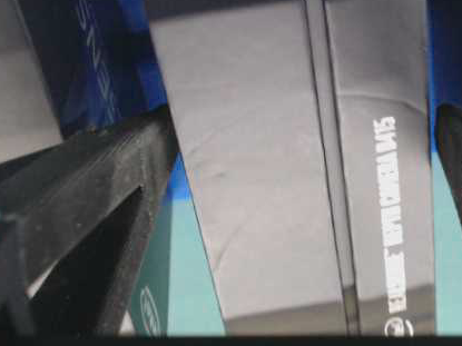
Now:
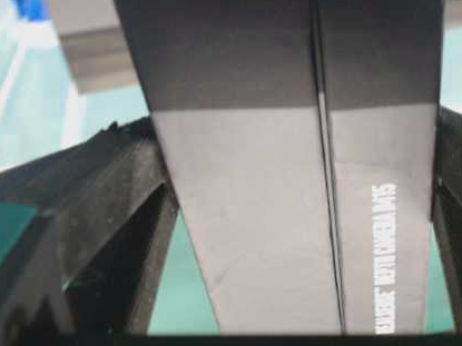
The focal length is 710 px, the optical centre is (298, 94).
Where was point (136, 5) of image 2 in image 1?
moved
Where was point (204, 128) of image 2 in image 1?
moved
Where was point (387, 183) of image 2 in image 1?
moved
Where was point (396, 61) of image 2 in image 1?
moved
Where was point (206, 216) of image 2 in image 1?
moved
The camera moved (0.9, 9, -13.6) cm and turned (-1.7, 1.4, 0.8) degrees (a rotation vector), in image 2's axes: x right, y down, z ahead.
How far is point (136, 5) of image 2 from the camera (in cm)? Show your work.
Match in image 1: it moved, so can't triangulate
Depth by eye: about 10.9 cm
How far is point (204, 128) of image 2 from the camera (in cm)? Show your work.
Match in image 1: it moved, so can't triangulate
Depth by eye: about 12.7 cm
